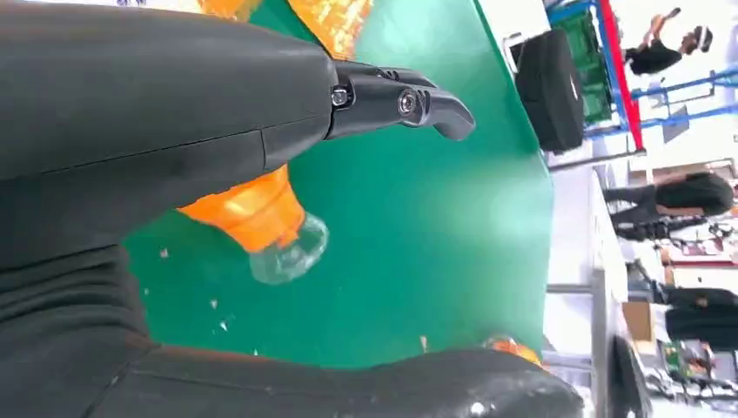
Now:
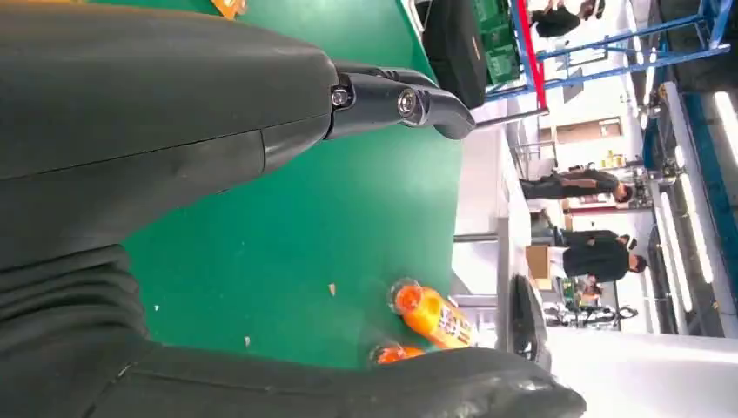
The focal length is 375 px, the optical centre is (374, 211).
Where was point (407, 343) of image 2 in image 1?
hidden
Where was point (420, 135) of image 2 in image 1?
[512, 178]
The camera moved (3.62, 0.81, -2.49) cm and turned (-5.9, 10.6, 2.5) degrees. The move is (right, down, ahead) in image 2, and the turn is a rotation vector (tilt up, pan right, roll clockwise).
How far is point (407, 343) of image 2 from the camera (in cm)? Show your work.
In image 1: hidden, so can't triangulate
Depth ≈ 73.1 cm
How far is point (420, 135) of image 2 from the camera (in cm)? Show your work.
In image 1: (512, 178)
Lens distortion: small
Corrected for the turn = (512, 178) rotated by (5.9, -10.6, -2.5) degrees = (437, 137)
Parallax in x = 437 - 420 = 17 px
Pixels from centre = 437 - 374 = 63 px
Depth = (focal length * move right - pixels from centre * move ahead) / parallax = (375 * 3.62 - 63 * (-2.49)) / 17 = (1357.5 - (-156.87)) / 17 = 1514.37 / 17 = 89.1 cm
